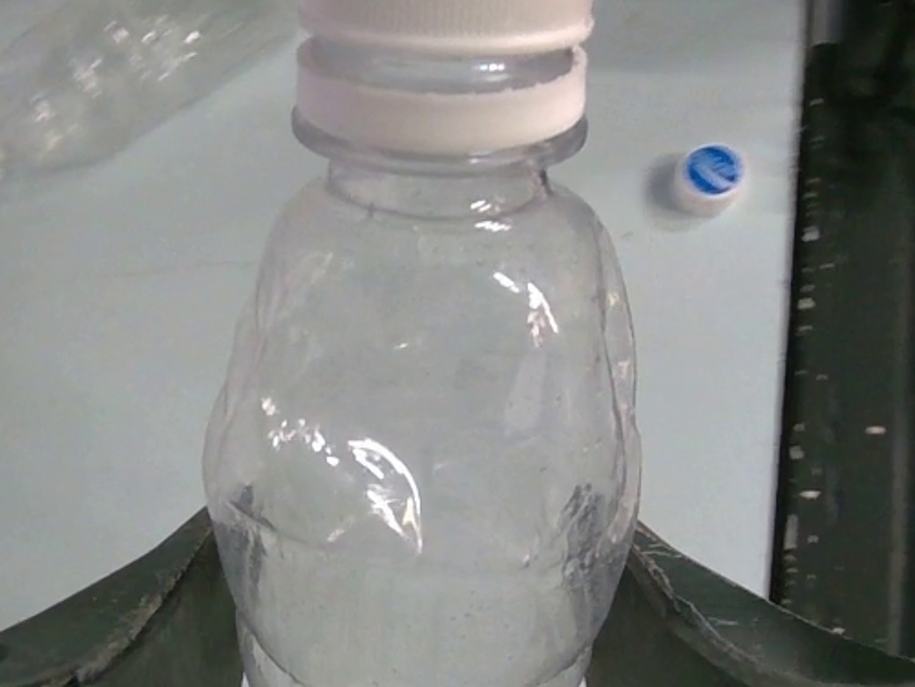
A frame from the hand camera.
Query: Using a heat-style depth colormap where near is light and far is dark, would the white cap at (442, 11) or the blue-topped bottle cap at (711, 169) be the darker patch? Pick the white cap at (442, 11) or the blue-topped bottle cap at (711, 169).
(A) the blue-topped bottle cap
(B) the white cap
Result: A
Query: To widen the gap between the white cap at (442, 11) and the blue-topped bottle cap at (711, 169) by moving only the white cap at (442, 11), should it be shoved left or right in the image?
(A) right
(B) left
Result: B
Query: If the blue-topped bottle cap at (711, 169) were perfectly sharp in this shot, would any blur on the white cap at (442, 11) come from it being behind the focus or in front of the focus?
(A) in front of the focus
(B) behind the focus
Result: A
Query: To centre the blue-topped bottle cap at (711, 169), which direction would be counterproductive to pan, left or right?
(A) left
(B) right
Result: A
